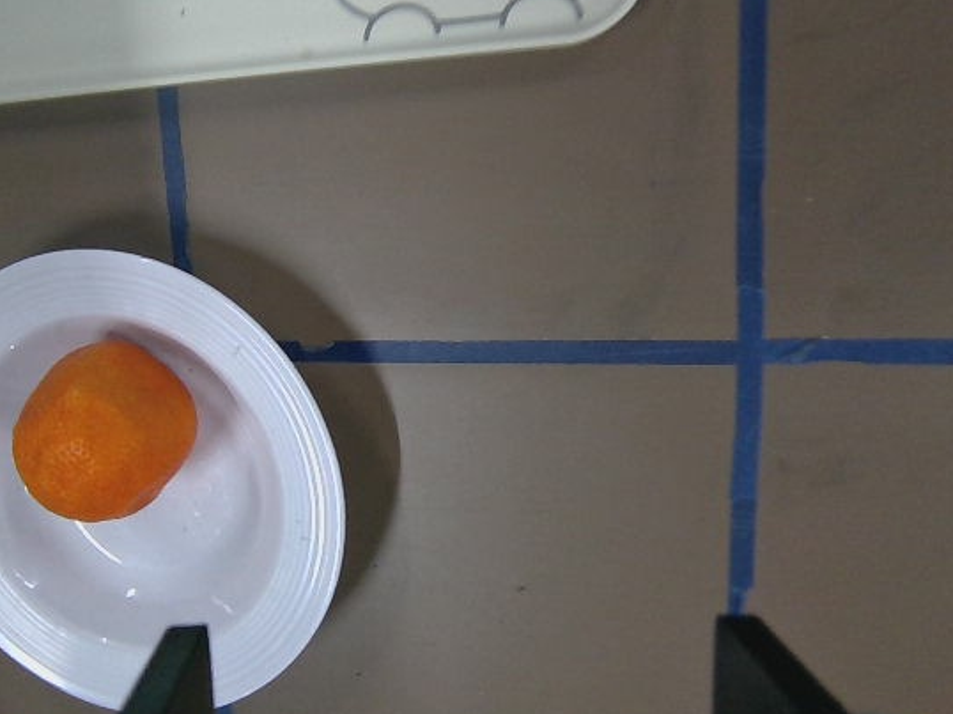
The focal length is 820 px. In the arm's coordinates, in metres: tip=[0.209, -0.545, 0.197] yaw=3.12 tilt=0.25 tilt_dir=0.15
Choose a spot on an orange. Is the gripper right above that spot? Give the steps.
Orange: pixel (105, 429)
Where the gripper would land: (538, 414)
Error right in the image ≈ -0.168 m
Error up in the image ≈ 0.002 m
Image right, in the arm's axes = (cos(yaw), sin(yaw)) = (cos(3.12), sin(3.12)) = (-1.000, 0.022)
Image up, in the arm's axes = (-sin(yaw), cos(yaw)) = (-0.022, -1.000)
Move = error right * image right + error up * image up = -0.168 * (-1.000, 0.022) + 0.002 * (-0.022, -1.000) = (0.168, -0.006) m
Target = tip + move = (0.209, -0.545) + (0.168, -0.006) = (0.377, -0.551) m
Distance to move = sqrt(0.168^2 + (-0.006)^2) = 0.168 m
Lined up (within 0.02 m)? 0.168 >= 0.02, so no
